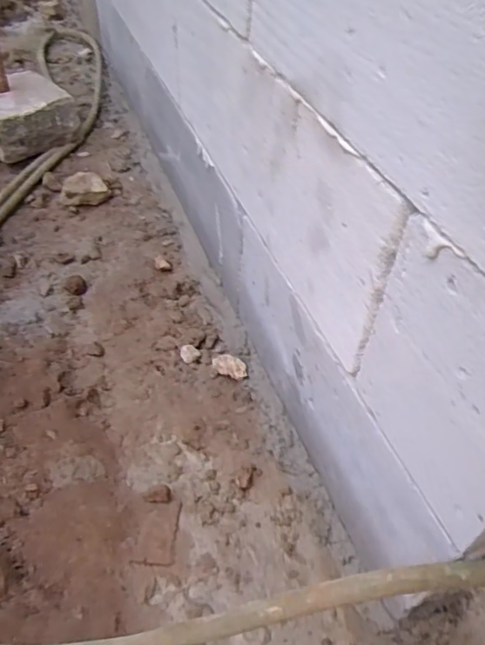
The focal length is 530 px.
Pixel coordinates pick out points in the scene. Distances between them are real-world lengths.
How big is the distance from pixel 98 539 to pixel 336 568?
271mm

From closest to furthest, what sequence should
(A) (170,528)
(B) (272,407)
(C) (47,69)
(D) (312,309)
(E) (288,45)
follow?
(E) (288,45), (D) (312,309), (A) (170,528), (B) (272,407), (C) (47,69)

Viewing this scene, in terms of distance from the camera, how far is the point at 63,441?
2.216 feet

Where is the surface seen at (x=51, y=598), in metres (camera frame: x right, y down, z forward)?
(-0.198, 0.287, 0.547)

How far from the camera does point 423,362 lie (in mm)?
378

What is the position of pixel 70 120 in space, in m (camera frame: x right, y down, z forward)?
(-0.386, -0.456, 1.198)

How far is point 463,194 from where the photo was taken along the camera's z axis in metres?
0.308

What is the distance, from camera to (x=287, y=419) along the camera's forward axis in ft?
2.295

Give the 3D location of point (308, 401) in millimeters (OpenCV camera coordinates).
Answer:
(78, 92, 621)

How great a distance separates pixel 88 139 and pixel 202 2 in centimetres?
71.3

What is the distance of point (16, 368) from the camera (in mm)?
767

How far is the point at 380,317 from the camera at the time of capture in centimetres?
42.5

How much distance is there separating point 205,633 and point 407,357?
259mm

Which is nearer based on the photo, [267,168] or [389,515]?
[389,515]

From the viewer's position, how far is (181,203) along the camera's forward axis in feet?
3.367

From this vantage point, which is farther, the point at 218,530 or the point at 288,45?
the point at 218,530

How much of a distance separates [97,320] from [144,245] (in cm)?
19.5

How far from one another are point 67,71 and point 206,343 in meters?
1.126

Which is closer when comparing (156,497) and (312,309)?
(312,309)

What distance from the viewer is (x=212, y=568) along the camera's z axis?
59.9cm

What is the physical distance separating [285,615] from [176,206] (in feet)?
2.653

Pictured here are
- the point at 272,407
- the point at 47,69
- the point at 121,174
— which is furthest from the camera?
the point at 47,69

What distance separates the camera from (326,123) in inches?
17.12
